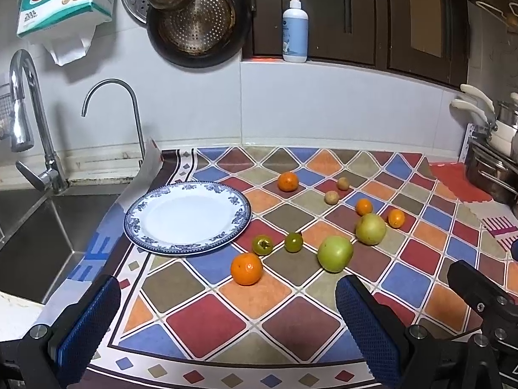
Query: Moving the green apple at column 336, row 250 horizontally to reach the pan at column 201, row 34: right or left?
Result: left
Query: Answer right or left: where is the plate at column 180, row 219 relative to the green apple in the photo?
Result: left
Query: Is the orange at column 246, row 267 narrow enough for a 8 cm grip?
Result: yes
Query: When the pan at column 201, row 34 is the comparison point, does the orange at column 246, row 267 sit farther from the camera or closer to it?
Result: closer
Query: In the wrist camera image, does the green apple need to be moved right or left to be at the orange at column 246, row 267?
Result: left
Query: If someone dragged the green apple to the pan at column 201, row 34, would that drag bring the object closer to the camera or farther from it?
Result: farther
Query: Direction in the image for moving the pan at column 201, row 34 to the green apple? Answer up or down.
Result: down
